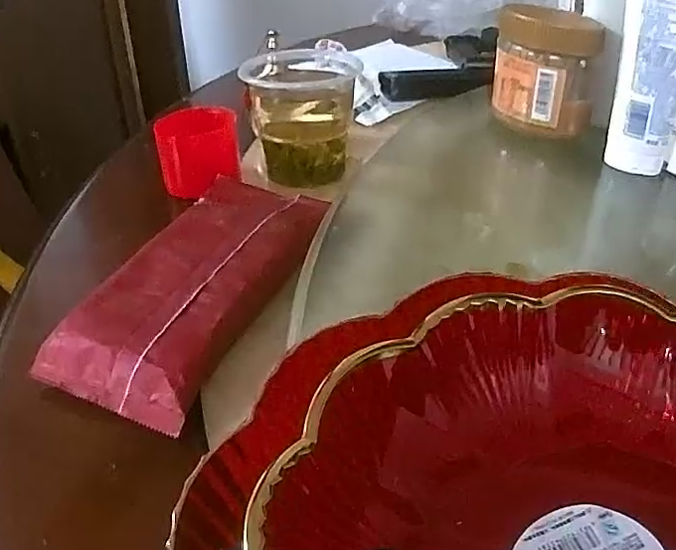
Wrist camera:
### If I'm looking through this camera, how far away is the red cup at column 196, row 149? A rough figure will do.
37 centimetres.

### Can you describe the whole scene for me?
A round table with a dark wooden rim and a greenish-grey raised surface holds several household items. A shiny red scalloped dish with a gold line fills the lower right, and a dark red sealed packet lies to its left. Farther back are a red plastic cup, a clear cup of yellowish liquid, a jar with a brownish-orange lid, a white bottle and some black and white items.

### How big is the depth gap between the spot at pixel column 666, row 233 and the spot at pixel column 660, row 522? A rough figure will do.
19 centimetres.

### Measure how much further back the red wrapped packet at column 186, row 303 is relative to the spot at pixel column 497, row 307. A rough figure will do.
11 centimetres.

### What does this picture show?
It shows a cluttered round table with a large red dish, a red packet, cups, a jar and other household things on it.

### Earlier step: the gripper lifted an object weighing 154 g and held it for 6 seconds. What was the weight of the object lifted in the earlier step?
The object weighed 154 g.

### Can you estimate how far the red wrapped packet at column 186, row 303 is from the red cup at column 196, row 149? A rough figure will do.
14 centimetres.

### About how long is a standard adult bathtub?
A standard bathtub is about 1.5 metres long.

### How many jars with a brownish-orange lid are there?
Just one.

